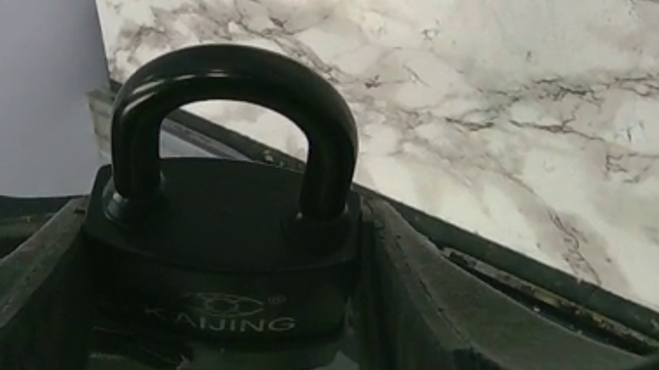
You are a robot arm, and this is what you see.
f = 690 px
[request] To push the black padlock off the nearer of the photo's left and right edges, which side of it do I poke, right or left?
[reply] right
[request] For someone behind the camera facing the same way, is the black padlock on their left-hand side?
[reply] yes
